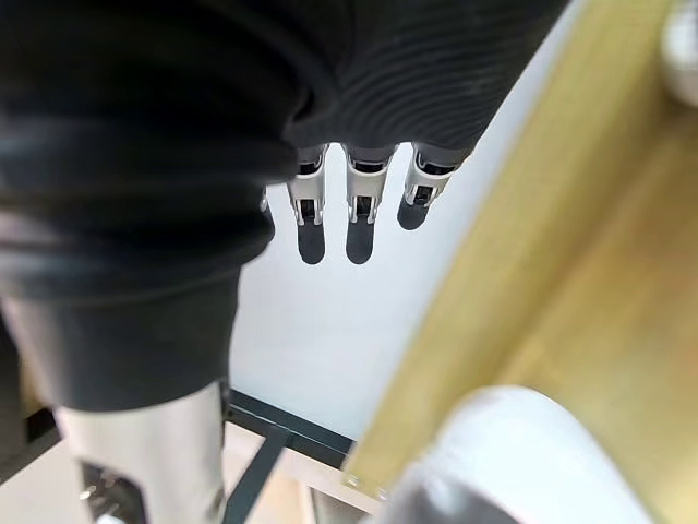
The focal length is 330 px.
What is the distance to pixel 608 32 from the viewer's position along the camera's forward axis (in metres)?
0.177

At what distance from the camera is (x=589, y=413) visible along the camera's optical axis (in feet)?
0.514

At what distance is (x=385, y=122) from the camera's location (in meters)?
0.072

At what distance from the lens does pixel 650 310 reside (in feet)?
0.576

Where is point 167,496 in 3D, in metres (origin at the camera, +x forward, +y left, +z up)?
(0.062, 0.033, -0.042)

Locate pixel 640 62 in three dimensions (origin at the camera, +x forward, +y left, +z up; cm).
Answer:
(17.5, -16.3, 11.4)

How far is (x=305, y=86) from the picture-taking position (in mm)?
55

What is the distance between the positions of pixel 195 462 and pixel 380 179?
4.37 inches

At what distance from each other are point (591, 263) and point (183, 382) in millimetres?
234

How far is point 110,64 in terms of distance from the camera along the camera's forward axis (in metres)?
0.038

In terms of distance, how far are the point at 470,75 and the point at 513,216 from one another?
18.1 centimetres

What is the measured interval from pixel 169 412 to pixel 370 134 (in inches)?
2.77

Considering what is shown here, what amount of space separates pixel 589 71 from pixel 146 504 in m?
0.267

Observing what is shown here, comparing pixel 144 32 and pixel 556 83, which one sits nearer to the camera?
pixel 144 32

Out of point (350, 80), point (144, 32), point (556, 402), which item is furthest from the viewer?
point (556, 402)

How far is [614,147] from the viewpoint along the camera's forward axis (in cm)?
19.0

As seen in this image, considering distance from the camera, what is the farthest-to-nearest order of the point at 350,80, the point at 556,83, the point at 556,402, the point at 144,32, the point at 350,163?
the point at 556,83, the point at 556,402, the point at 350,163, the point at 350,80, the point at 144,32

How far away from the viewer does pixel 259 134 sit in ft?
0.175

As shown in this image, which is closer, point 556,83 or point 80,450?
point 80,450

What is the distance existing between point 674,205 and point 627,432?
12.4 centimetres

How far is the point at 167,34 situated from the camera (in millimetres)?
38

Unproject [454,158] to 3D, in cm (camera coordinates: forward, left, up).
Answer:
(9.5, -3.3, 3.3)

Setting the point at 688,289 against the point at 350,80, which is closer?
the point at 350,80
